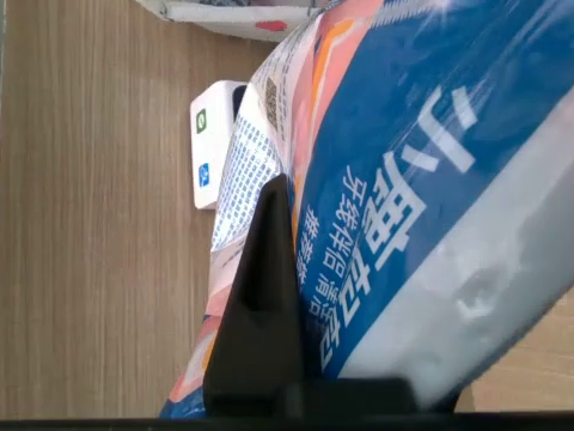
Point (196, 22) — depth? 12.5 in.
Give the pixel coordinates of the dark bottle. Dark bottle not found.
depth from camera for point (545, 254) 1.9 in.
